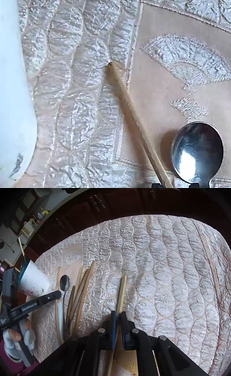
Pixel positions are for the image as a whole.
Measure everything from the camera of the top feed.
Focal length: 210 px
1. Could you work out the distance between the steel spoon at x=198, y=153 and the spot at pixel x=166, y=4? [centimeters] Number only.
12.5
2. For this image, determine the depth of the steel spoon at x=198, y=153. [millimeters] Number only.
119
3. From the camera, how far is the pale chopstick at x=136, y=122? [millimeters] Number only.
137
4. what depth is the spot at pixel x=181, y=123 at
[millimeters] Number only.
138
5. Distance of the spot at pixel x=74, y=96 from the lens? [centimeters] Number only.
14.9
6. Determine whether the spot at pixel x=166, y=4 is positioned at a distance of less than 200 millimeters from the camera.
Yes.
